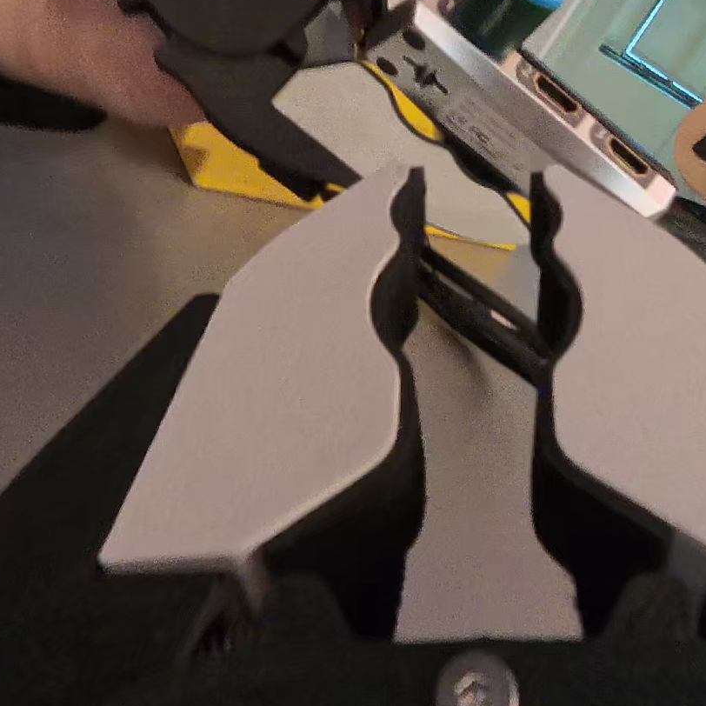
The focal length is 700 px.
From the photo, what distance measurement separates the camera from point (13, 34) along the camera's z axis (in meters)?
0.267

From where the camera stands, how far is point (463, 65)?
166 mm

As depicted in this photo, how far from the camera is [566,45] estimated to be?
3492mm

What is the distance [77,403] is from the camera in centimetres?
25.3

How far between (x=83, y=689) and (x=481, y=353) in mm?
345

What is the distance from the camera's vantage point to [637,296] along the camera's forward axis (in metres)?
0.088

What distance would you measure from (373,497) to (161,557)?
19mm

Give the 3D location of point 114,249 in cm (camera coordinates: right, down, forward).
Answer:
(-9.6, -4.7, 31.8)

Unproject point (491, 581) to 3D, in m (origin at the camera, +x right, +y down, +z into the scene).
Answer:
(0.056, 0.083, 0.280)

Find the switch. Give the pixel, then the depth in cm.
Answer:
(492, 107), 17.5 cm

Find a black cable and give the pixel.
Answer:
[483,323]

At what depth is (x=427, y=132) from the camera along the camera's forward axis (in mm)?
397

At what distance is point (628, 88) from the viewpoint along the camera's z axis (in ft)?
14.252

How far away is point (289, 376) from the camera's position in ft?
0.285
